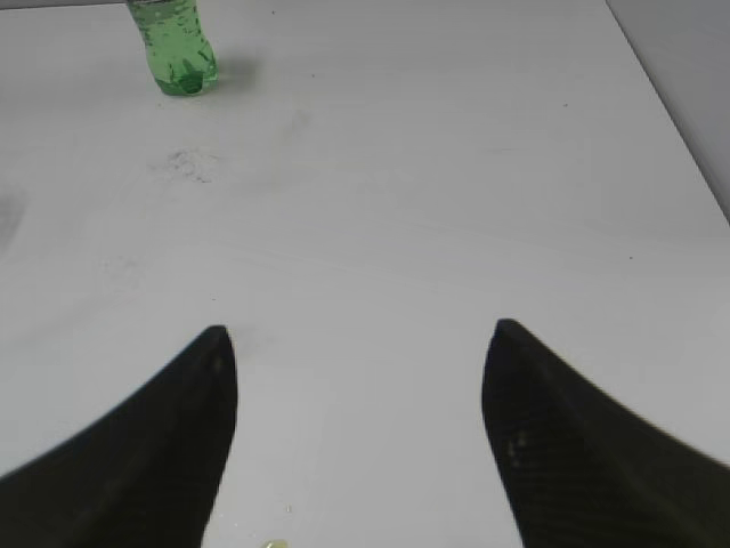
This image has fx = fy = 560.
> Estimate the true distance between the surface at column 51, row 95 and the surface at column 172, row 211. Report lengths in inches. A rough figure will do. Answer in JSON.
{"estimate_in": 8}
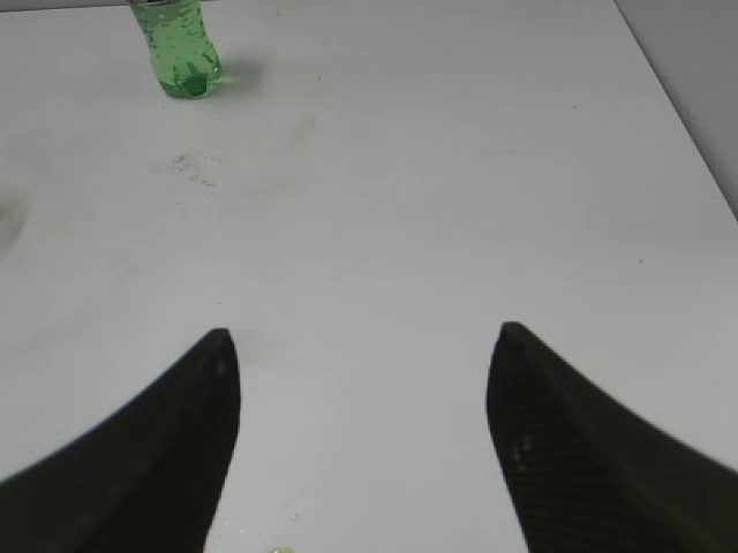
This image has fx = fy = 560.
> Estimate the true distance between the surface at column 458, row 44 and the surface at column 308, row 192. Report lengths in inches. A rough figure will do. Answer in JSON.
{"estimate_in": 10}
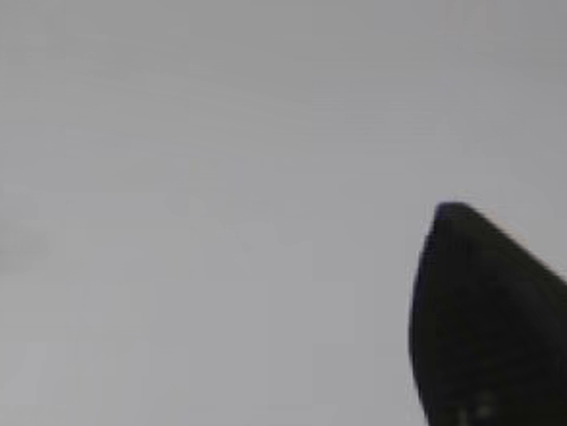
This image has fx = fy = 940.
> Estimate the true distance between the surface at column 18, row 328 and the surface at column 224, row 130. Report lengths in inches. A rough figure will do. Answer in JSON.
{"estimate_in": 5}
